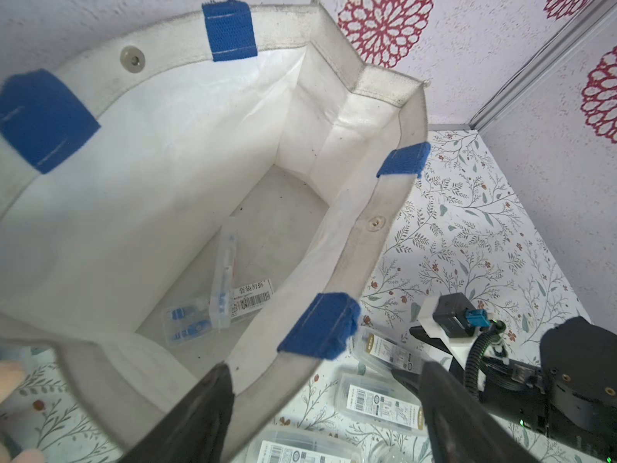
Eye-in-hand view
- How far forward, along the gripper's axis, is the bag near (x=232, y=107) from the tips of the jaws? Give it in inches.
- 7.8 in
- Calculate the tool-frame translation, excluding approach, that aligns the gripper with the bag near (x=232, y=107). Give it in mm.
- 93 mm left, then 75 mm up
